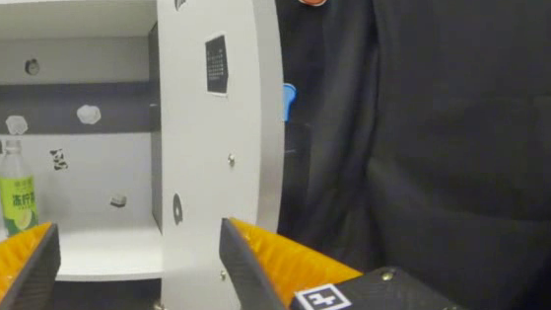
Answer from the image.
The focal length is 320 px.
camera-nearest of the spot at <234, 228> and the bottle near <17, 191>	The spot at <234, 228>.
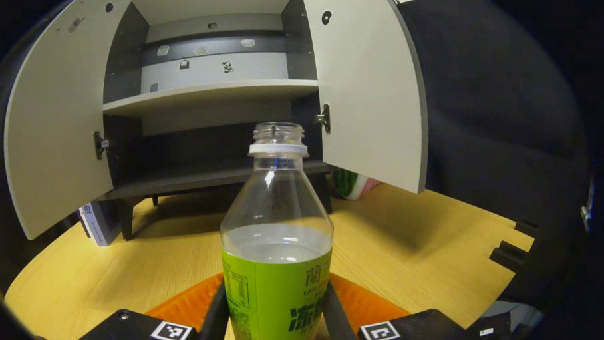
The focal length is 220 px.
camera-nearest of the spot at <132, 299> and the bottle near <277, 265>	The bottle near <277, 265>.
